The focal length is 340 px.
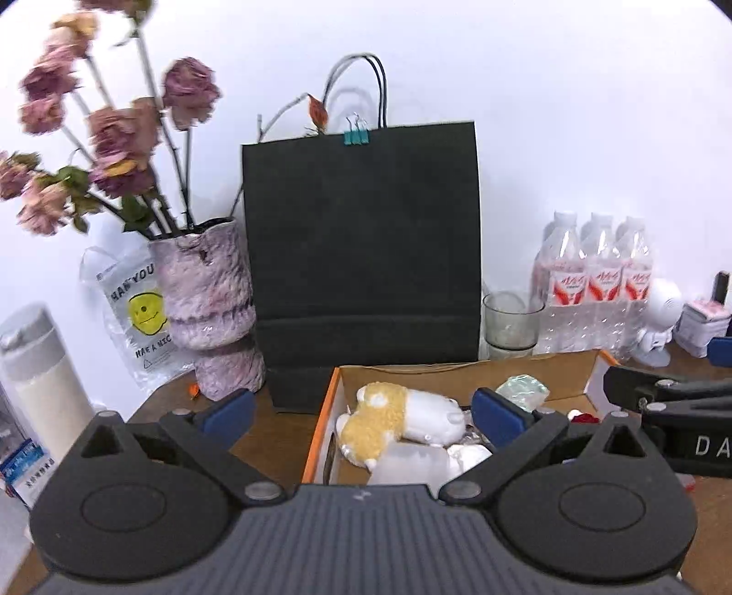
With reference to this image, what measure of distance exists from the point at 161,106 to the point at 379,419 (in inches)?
15.05

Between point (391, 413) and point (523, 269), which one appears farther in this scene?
point (523, 269)

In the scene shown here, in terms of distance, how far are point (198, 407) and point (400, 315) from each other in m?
0.315

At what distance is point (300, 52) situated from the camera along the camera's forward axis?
358mm

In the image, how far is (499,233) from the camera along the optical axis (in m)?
0.433

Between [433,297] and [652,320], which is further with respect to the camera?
[652,320]

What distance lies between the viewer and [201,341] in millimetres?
391

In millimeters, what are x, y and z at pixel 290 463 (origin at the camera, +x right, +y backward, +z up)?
(-80, -339, -170)

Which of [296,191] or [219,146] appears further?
[219,146]

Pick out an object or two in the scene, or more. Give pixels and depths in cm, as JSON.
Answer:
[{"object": "black bag", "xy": [361, 255], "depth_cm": 35.5}, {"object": "cardboard box", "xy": [457, 375], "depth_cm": 37.3}]

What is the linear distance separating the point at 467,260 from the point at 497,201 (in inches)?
5.67

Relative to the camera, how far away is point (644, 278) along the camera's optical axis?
14.56 inches

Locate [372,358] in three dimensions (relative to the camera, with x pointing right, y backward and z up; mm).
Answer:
(9, -390, -59)

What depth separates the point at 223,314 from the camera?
0.397 metres

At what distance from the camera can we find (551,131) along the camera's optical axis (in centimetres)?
36.6

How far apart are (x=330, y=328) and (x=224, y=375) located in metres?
0.173

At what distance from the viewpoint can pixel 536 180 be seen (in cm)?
39.7

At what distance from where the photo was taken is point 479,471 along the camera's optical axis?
0.064 metres
